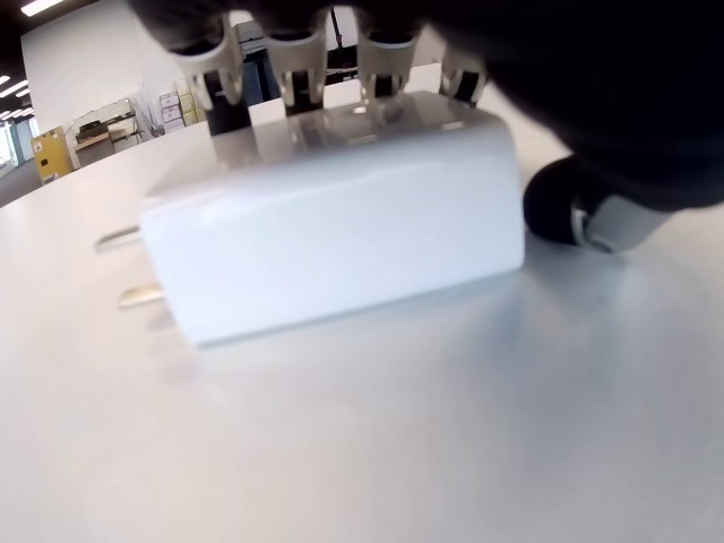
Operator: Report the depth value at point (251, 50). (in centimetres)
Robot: 488.0
